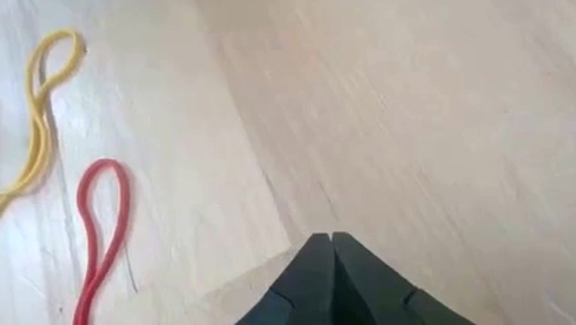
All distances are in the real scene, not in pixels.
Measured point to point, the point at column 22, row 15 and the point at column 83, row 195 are 13.8 centimetres apart.
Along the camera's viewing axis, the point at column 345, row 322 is 8.4 centimetres out.
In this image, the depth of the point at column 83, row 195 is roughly 19.5 centimetres.
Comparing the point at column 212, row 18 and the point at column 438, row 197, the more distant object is the point at column 212, row 18.
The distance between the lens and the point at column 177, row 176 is 17.2 centimetres.
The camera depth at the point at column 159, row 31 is 20.0 centimetres.
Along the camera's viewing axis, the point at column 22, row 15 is 26.3 centimetres out.
